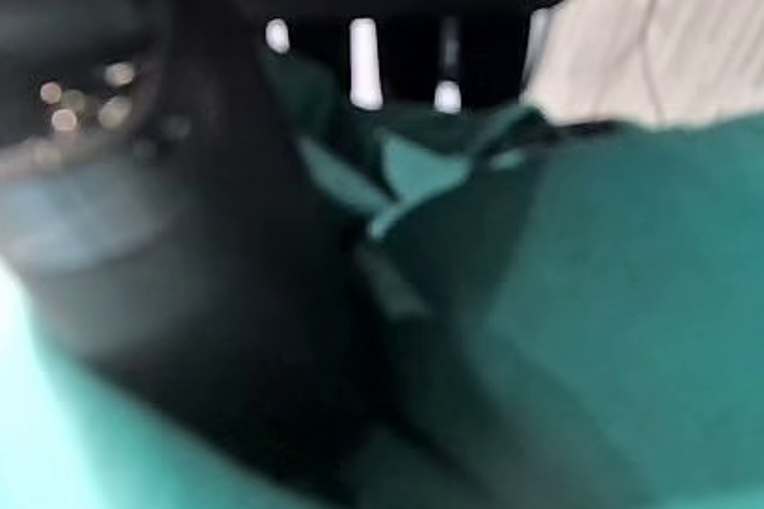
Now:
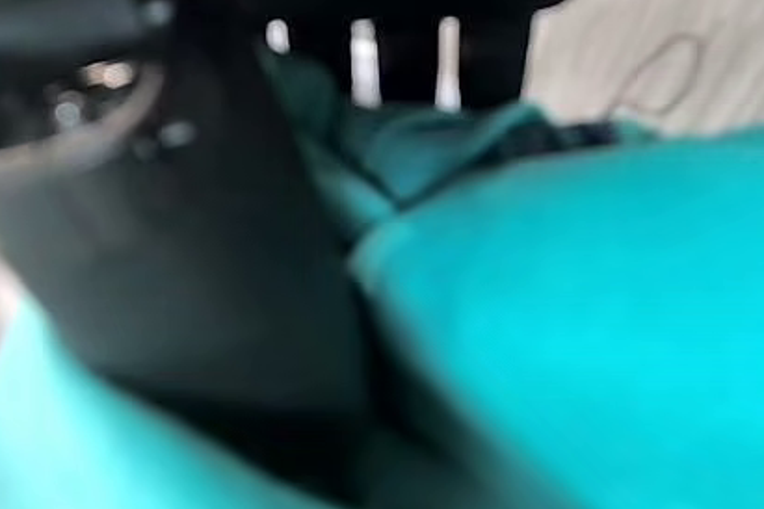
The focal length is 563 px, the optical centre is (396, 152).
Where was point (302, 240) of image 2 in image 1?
on the gripper
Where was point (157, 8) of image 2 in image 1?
moved
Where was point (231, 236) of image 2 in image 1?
on the gripper
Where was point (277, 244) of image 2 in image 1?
on the gripper
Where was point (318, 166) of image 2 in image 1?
on the gripper
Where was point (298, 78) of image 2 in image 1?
on the gripper
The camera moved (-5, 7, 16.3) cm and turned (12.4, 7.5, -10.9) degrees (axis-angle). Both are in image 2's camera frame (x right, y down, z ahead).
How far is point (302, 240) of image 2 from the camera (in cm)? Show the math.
In image 1: it moves with the camera, so can't triangulate
Depth ~ 6.7 cm
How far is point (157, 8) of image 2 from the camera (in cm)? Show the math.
In image 1: it moved, so can't triangulate
Depth ~ 5.6 cm
